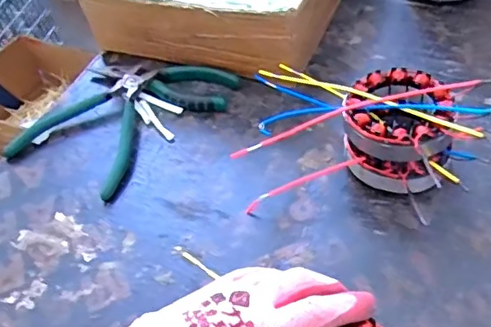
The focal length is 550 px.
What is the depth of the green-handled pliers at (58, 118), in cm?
51.5
